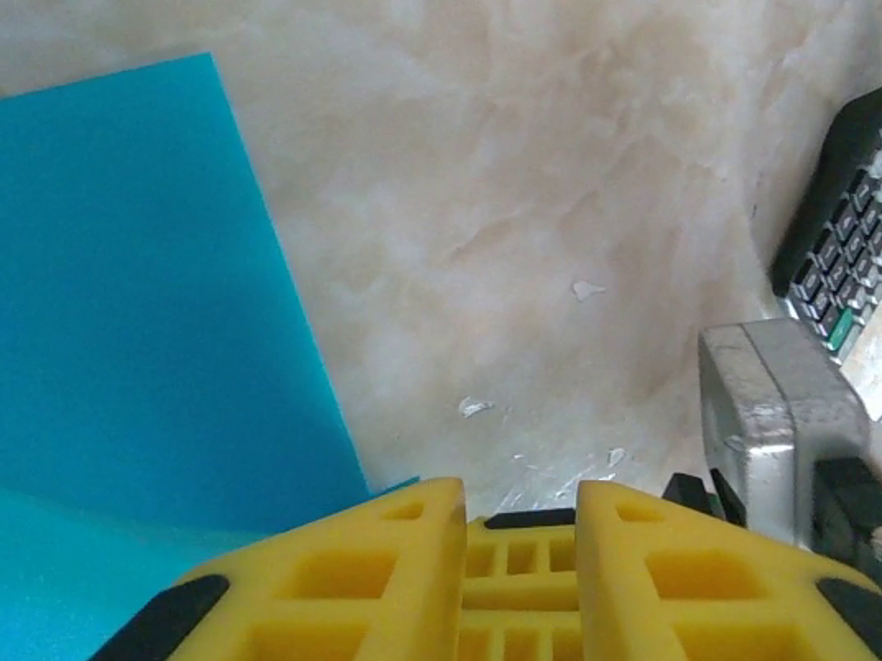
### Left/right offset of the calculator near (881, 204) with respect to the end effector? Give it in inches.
7 to the right

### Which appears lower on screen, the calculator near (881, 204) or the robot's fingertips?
the robot's fingertips

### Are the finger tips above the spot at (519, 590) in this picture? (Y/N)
Y

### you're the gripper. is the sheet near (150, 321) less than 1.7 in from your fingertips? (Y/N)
N

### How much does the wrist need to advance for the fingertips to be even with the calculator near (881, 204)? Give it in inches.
9

